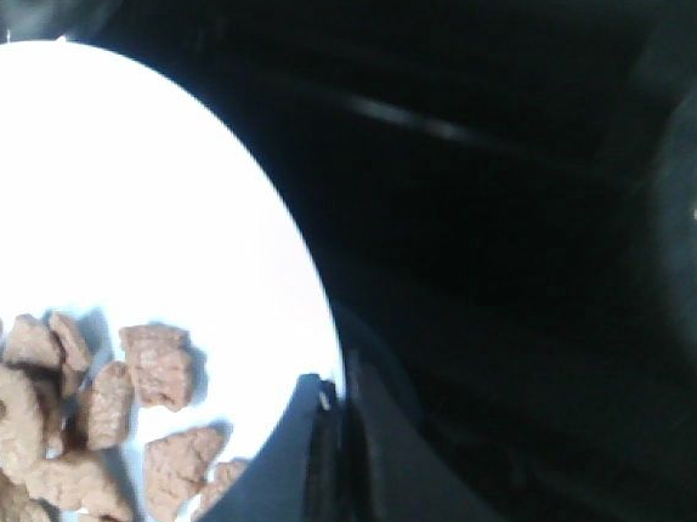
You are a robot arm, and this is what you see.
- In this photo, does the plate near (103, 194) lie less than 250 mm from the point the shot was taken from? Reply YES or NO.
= YES
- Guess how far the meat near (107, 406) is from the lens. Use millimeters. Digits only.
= 147
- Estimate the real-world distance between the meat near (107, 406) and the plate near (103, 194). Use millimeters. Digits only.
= 52
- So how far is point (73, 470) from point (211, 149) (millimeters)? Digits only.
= 86
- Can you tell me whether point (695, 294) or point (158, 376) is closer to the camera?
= point (158, 376)
